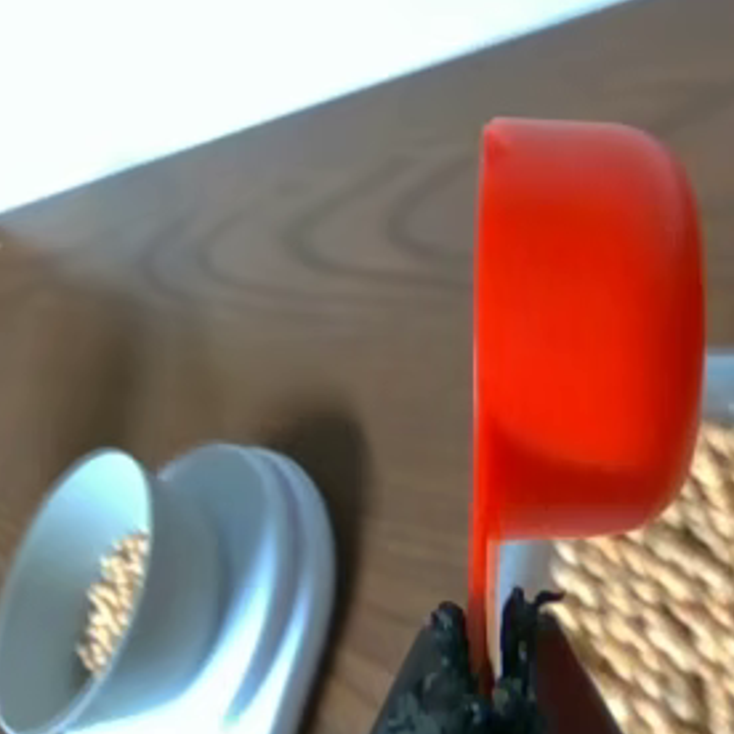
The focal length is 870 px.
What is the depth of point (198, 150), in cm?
67.6
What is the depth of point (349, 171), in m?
0.51
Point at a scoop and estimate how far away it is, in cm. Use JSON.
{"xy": [589, 269], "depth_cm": 9.7}
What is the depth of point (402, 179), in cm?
47.3
